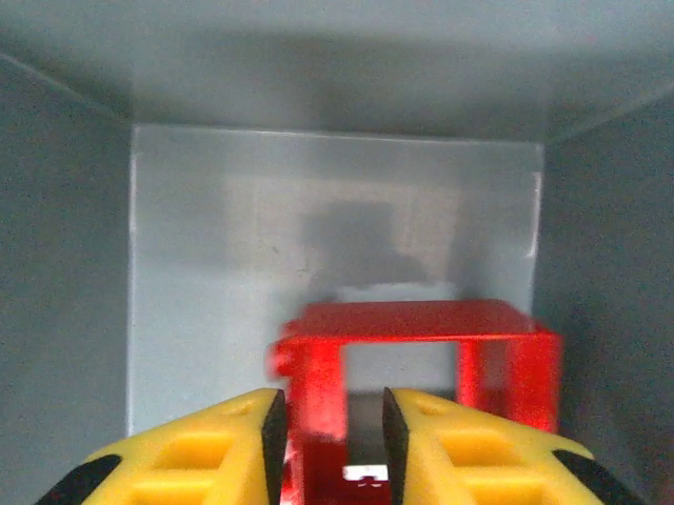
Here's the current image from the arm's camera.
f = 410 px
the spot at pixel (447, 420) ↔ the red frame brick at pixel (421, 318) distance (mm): 32
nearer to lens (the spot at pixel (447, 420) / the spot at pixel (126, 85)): spot at pixel (447, 420)
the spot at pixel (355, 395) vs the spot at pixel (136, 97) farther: spot at pixel (355, 395)
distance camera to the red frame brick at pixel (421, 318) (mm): 100
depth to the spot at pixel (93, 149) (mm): 108
